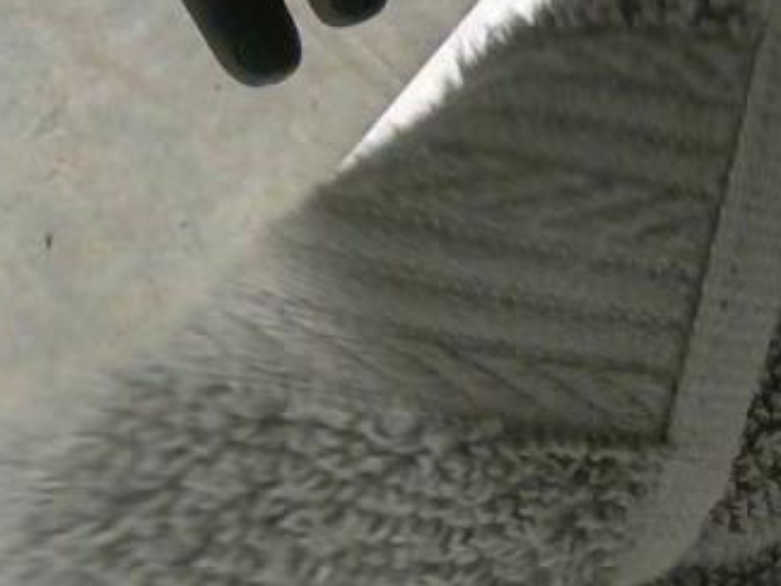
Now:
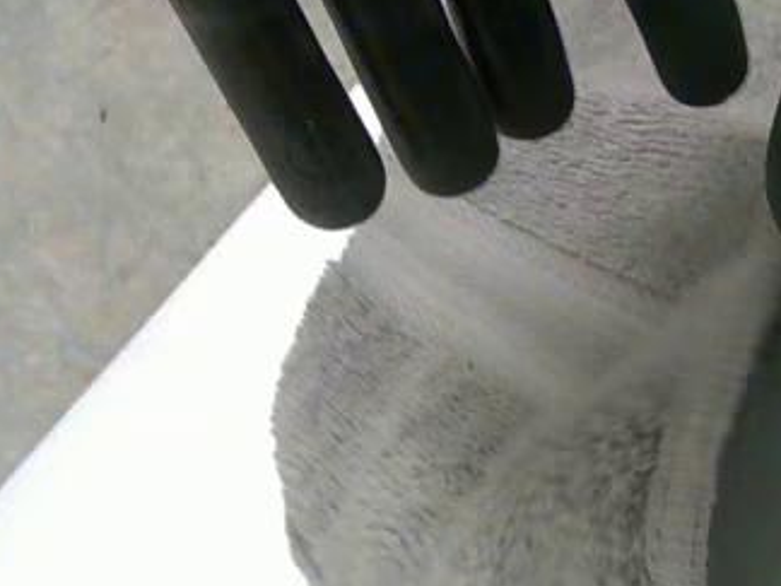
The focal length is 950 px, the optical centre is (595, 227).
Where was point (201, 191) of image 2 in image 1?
[155, 313]
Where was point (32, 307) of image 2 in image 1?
out of view
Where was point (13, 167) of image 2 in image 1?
out of view
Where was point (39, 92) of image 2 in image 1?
out of view
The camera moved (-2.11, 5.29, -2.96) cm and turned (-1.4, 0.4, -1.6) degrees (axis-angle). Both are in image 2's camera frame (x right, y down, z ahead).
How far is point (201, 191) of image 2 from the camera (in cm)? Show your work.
In image 1: (155, 313)
Lens distortion: small
Without the rotation = (155, 313) rotated by (1.4, -0.4, 1.6) degrees = (146, 277)
Parallax in y = 277 - 191 = 86 px
Pixels from centre = 277 - 227 = 50 px
Depth = (focal length × move down - pixels from centre × move ahead) / parallax = (950 × 5.29 - 50 × (-2.96)) / 86 = (5025.5 - (-148)) / 86 = 5173.5 / 86 = 60.2 cm
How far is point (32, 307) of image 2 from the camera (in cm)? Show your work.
In image 1: out of view, so can't triangulate
Estimated depth ≈ 55.6 cm
